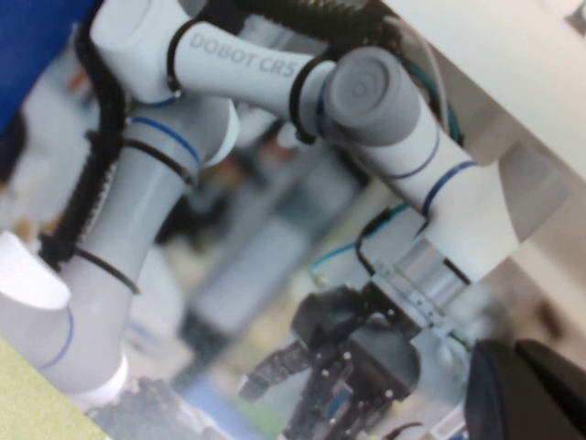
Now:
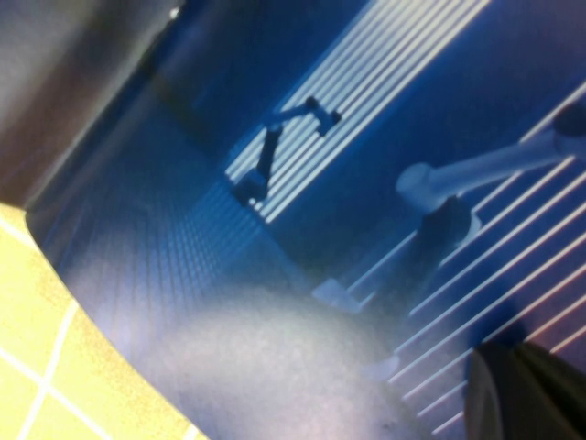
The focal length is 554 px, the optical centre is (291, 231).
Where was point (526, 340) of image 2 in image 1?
on the gripper
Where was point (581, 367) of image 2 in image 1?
on the gripper
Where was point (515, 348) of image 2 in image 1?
on the gripper
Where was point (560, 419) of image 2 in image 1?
on the gripper
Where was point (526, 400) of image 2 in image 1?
on the gripper
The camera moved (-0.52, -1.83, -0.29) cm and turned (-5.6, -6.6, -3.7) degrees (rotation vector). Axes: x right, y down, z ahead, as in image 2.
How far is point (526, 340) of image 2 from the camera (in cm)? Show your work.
Same point in image 1: it moves with the camera, so can't triangulate
Depth by eye ≈ 11.4 cm
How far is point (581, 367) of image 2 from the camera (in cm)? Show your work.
Same point in image 1: it moves with the camera, so can't triangulate
Depth by eye ≈ 11.6 cm
